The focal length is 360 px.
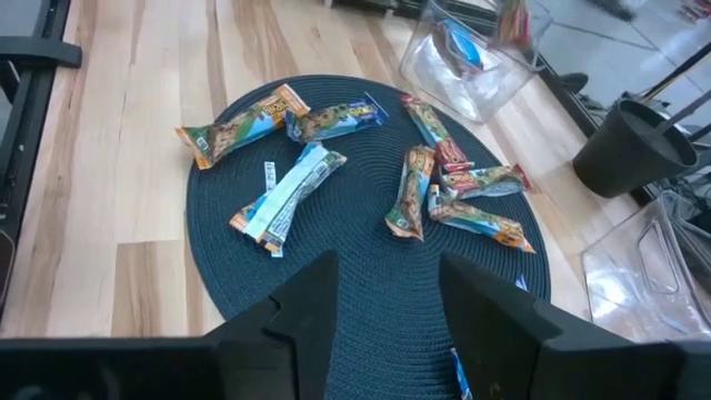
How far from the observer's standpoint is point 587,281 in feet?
1.325

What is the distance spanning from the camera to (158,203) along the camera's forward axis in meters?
0.281

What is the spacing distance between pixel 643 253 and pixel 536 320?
1.226ft

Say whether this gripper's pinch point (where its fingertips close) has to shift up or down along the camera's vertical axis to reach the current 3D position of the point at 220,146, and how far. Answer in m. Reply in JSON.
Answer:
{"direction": "up", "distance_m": 0.066}

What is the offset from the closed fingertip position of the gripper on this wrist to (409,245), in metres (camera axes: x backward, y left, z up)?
(-0.234, -0.040, -0.022)

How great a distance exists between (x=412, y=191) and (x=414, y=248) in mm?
55

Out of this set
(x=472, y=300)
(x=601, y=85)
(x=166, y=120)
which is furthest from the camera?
(x=601, y=85)

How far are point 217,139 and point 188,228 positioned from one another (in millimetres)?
82

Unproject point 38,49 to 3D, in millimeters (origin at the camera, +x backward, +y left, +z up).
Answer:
(-323, 286, 137)

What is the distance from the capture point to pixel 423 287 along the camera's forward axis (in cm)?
32.1

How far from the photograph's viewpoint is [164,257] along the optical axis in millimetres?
260

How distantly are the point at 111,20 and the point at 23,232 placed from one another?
0.267 metres

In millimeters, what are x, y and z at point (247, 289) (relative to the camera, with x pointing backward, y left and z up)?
(-265, 80, -64)

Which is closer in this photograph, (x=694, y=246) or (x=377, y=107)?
(x=377, y=107)

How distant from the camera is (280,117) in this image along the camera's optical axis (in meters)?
0.353

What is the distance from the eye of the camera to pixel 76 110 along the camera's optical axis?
1.006 ft

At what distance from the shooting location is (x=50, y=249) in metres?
0.237

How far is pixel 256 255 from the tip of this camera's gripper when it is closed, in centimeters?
19.6

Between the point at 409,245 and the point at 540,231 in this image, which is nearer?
the point at 409,245

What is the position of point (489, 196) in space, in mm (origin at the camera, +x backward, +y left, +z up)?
(-422, -156, 6)

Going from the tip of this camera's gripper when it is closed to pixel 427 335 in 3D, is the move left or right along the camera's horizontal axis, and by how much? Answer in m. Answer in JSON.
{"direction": "right", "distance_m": 0.048}

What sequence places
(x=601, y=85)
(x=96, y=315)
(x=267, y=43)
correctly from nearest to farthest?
(x=96, y=315) → (x=267, y=43) → (x=601, y=85)

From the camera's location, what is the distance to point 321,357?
8.0 centimetres

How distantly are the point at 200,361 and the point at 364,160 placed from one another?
14.05 inches

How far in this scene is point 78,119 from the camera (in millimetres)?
302

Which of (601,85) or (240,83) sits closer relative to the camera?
(240,83)

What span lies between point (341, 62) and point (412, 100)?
0.371ft
